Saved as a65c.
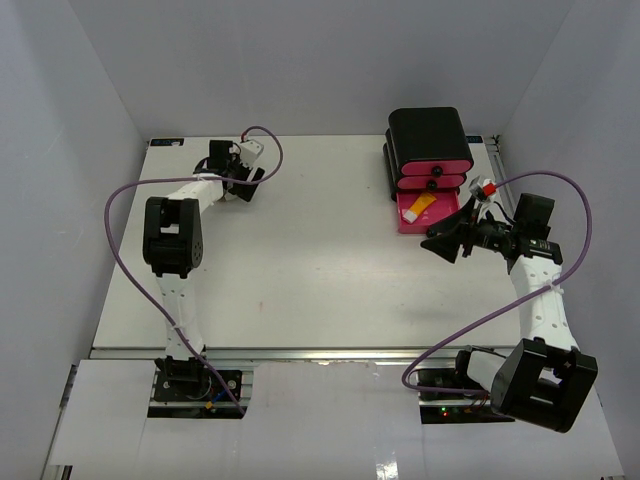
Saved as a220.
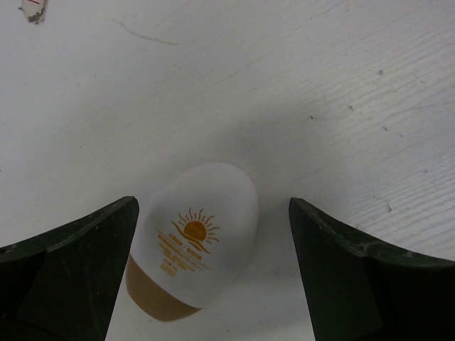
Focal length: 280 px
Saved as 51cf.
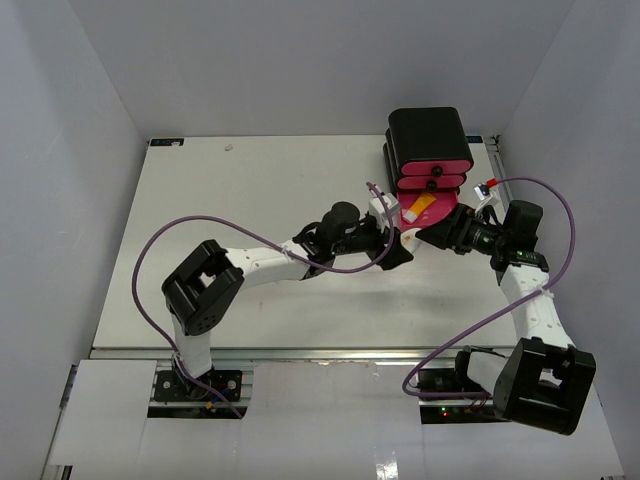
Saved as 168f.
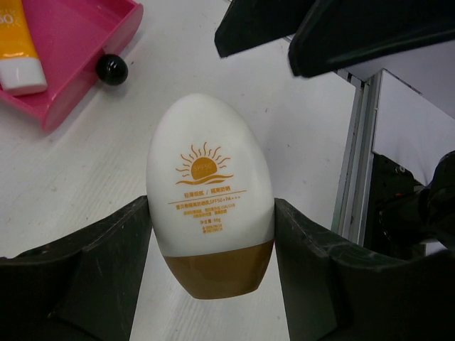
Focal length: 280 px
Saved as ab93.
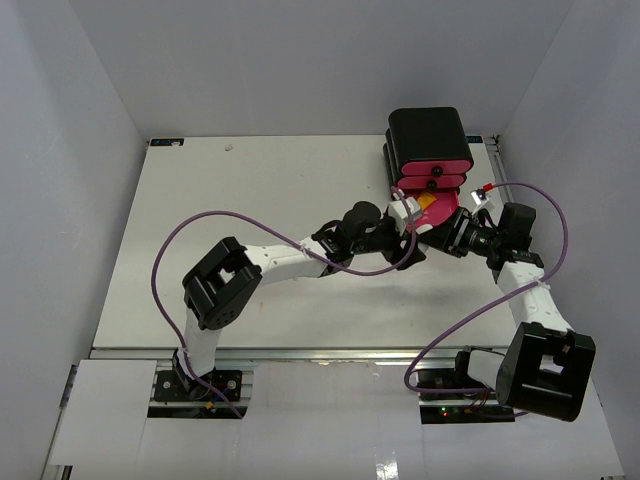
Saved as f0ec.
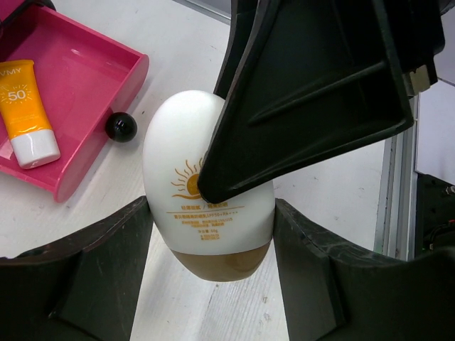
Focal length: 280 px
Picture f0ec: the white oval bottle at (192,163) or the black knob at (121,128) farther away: The black knob.
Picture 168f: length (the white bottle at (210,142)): 10 cm.
